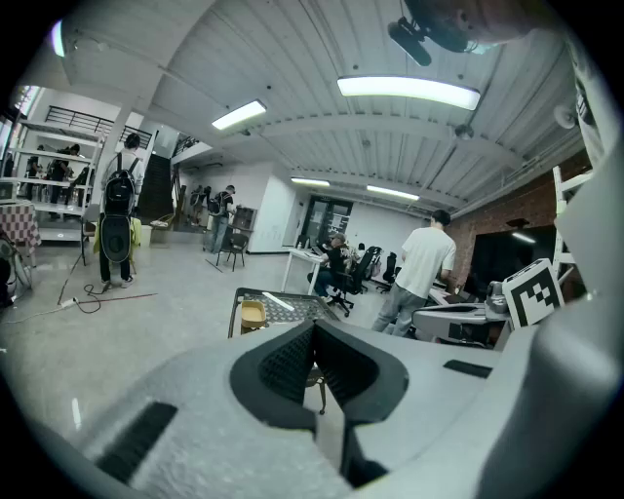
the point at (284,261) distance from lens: 4.39 m.
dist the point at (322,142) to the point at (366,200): 2.70 m.
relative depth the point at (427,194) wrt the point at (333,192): -2.16 m.
